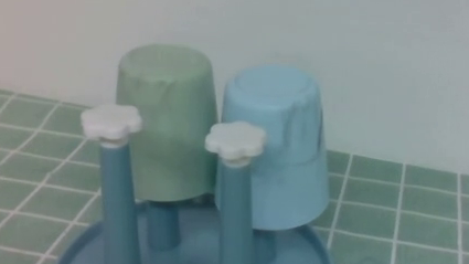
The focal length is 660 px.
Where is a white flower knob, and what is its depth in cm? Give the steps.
Pixel: (238, 141)
Endpoints: (210, 133), (260, 153)
Size in the image = sqrt((260 - 210)^2 + (153 - 133)^2) = 54 px
Real size ≈ 2.5 cm
Depth = focal length * real size / size in the image = 660 * 2.5 / 54 = 30.6 cm
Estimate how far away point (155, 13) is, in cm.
48.5
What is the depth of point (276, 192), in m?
0.336
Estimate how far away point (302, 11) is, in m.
0.458
